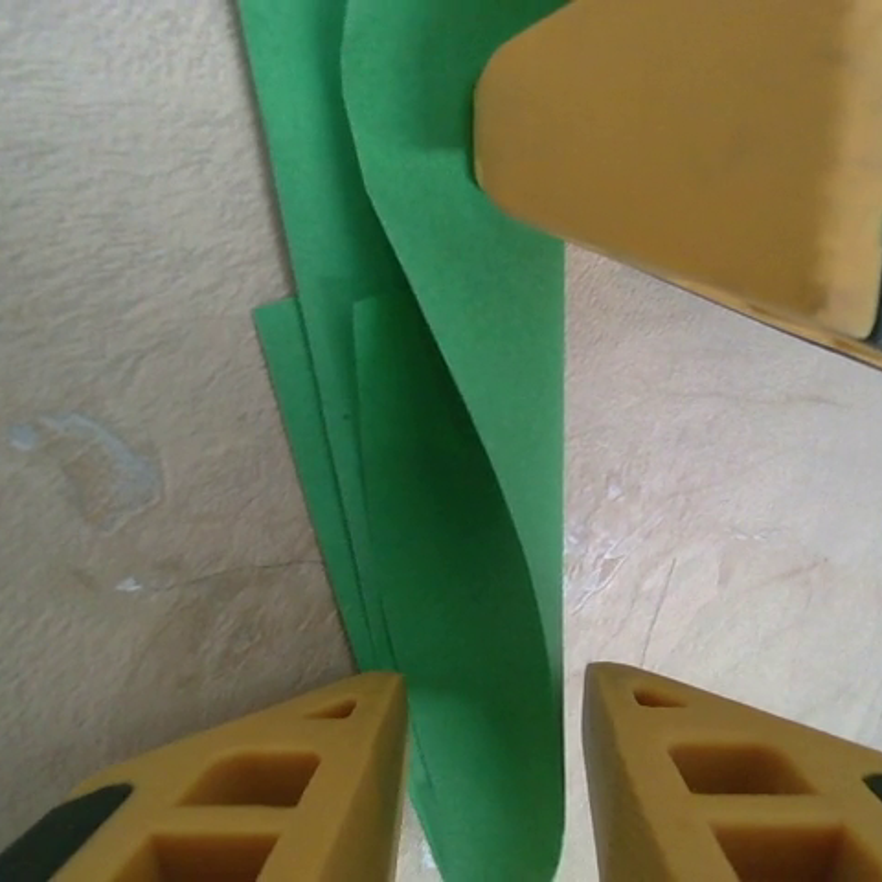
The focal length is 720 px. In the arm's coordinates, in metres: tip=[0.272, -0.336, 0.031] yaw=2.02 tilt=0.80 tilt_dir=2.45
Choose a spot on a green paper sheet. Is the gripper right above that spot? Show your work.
Green paper sheet: pixel (414, 357)
Spot straight below the gripper: (455, 679)
Gap right in the image ≈ -0.007 m
Gap up in the image ≈ 0.045 m
Image right, in the arm's axes = (cos(yaw), sin(yaw)) = (cos(2.02), sin(2.02)) = (-0.434, 0.901)
Image up, in the arm's axes = (-sin(yaw), cos(yaw)) = (-0.901, -0.434)
Move = gap right · image right + gap up · image up = -0.007 · (-0.434, 0.901) + 0.045 · (-0.901, -0.434) = (-0.038, -0.026) m
New position = tip + move = (0.272, -0.336) + (-0.038, -0.026) = (0.234, -0.362) m
Distance to move = √((-0.038)² + (-0.026)²) = 0.046 m
Lined up (within 0.02 m)? 0.046 ≥ 0.02, so no
